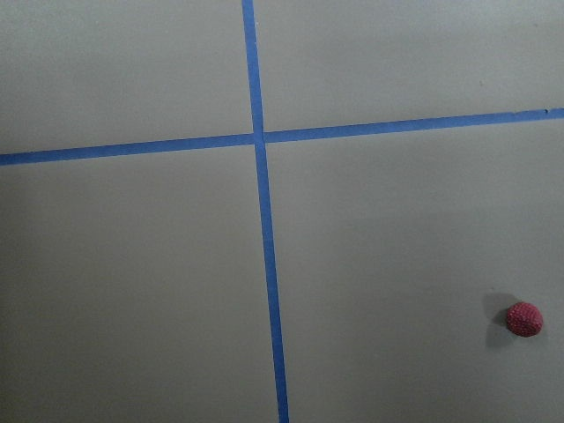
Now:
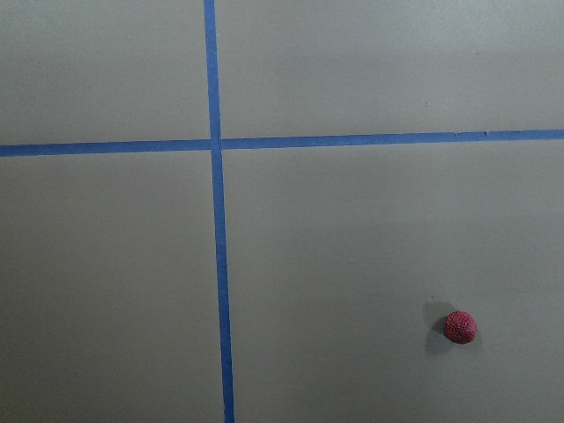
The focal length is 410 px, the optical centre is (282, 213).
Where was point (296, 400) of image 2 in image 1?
[352, 398]
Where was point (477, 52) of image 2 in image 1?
[535, 23]
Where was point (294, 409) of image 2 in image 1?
[350, 407]
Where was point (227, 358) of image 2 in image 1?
[280, 356]
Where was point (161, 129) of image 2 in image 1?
[203, 125]
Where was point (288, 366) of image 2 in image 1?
[342, 363]
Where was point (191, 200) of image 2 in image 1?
[236, 197]
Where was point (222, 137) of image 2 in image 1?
[265, 130]
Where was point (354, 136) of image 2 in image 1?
[404, 121]
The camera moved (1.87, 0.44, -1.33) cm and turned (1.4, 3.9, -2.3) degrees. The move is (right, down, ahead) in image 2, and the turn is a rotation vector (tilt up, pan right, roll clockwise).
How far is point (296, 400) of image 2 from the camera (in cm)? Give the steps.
In image 1: (352, 398)
Lens distortion: small
Without the rotation = (352, 398) rotated by (-1.4, -3.9, 2.3) degrees = (317, 411)
Parallax in x = 317 − 296 = 21 px
Pixels from centre = 317 − 282 = 35 px
Depth = (focal length × move right − pixels from centre × move ahead) ÷ parallax = (410 × 1.87 − 35 × (-1.33)) ÷ 21 = (766.7 − (-46.55)) ÷ 21 = 813.25 ÷ 21 = 38.7 cm
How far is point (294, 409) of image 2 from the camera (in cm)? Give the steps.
In image 1: (350, 407)
Lens distortion: small
Without the rotation = (350, 407) rotated by (-1.4, -3.9, 2.3) degrees = (314, 420)
Parallax in x = 314 − 294 = 20 px
Pixels from centre = 314 − 282 = 32 px
Depth = (focal length × move right − pixels from centre × move ahead) ÷ parallax = (410 × 1.87 − 32 × (-1.33)) ÷ 20 = (766.7 − (-42.56)) ÷ 20 = 809.26 ÷ 20 = 40.5 cm
